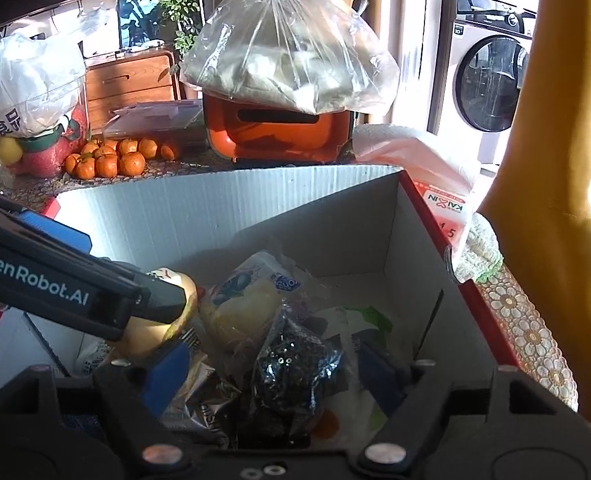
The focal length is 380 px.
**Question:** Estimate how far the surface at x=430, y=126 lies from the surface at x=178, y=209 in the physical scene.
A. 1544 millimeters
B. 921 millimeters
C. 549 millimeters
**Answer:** A. 1544 millimeters

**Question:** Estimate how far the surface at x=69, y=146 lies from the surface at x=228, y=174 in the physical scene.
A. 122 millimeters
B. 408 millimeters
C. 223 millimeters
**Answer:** B. 408 millimeters

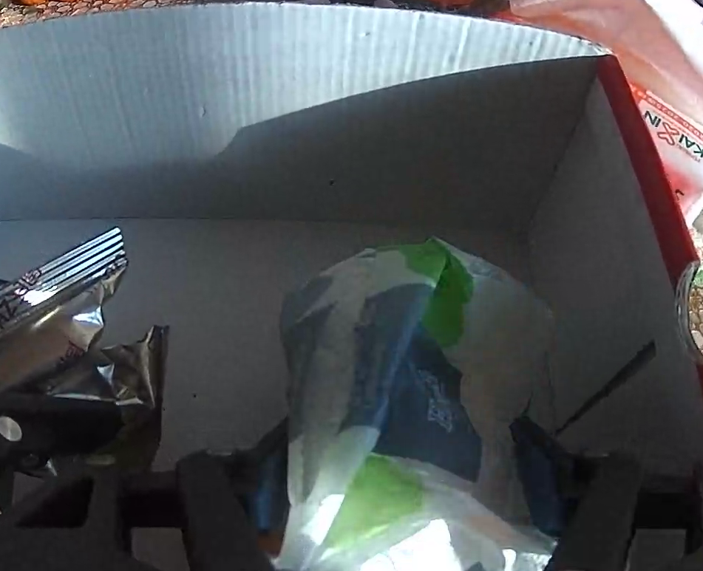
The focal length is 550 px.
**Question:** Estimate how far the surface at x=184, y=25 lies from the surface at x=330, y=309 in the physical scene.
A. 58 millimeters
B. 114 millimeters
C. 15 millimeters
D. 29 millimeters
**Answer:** B. 114 millimeters

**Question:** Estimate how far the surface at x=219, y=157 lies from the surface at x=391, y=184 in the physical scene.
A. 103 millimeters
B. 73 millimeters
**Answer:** B. 73 millimeters

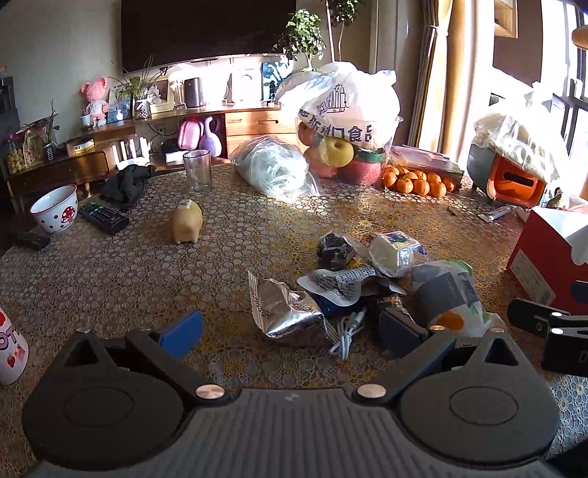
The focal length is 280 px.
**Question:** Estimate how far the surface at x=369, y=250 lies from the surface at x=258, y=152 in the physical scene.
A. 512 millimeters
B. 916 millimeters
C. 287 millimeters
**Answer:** C. 287 millimeters

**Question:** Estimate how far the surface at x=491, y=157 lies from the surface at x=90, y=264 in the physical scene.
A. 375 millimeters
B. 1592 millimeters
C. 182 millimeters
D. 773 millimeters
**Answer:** D. 773 millimeters

